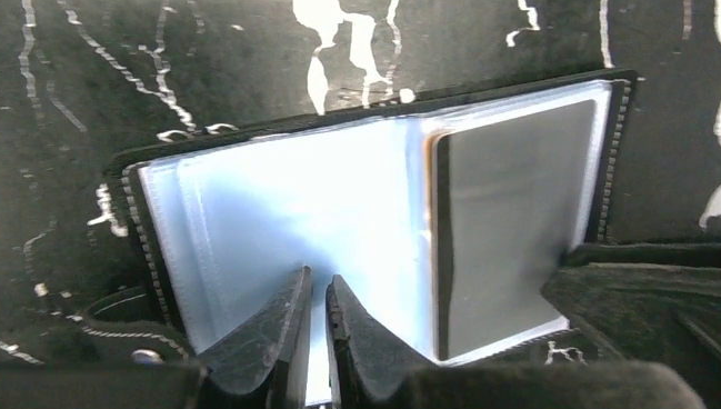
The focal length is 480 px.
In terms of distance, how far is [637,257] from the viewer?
15.7 centimetres

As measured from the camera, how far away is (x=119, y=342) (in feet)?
0.411

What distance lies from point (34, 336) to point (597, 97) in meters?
0.182

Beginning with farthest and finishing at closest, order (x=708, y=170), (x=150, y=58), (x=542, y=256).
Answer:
(x=708, y=170), (x=542, y=256), (x=150, y=58)

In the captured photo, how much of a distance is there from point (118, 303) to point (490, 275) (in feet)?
0.384

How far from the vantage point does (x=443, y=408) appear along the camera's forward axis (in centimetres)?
3.2

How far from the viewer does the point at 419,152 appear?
0.138 metres

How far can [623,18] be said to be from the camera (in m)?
0.154

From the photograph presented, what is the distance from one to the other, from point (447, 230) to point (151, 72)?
9.4 cm

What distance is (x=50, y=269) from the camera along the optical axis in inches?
5.10

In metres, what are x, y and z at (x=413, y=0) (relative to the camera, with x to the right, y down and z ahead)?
(0.014, -0.055, 0.134)

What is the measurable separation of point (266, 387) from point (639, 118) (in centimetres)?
16.0

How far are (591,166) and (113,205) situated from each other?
144 millimetres

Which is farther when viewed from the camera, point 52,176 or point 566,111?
point 566,111

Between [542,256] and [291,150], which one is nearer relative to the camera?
[291,150]

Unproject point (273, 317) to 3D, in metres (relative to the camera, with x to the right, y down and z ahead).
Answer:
(-0.019, 0.025, 0.102)

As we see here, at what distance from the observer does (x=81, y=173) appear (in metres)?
0.123

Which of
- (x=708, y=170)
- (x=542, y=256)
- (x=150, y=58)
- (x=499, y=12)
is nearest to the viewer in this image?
(x=150, y=58)

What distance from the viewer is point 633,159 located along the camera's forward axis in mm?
176

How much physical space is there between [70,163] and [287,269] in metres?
0.066

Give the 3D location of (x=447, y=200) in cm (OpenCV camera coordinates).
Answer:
(2.5, -0.1, 14.4)

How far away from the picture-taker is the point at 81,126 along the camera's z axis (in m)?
0.119

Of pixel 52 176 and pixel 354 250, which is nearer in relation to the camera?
pixel 52 176
